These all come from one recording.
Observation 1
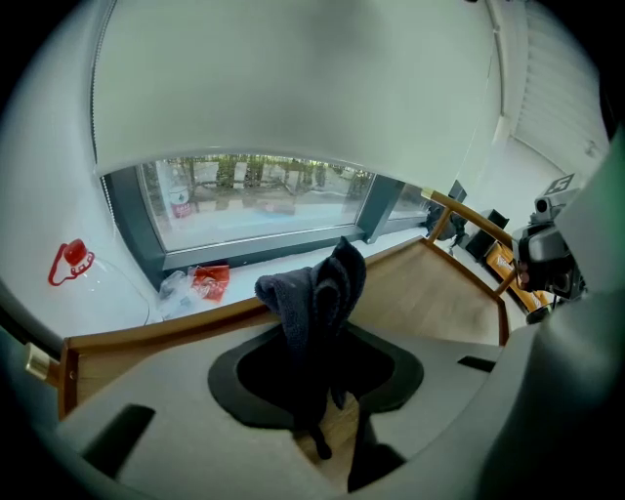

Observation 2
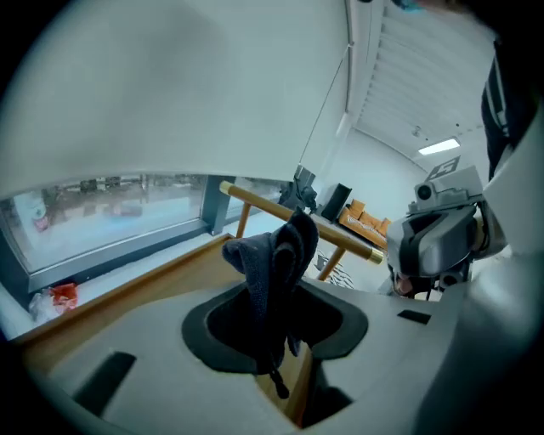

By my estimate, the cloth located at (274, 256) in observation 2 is 9 cm from the camera.
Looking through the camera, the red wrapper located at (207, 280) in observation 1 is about 39 cm away.
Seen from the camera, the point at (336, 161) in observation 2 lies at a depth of 289 cm.
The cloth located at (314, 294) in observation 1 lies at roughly 8 cm from the camera.
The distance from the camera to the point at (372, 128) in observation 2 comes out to 230 cm.
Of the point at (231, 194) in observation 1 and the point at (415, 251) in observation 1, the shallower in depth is the point at (415, 251) in observation 1.
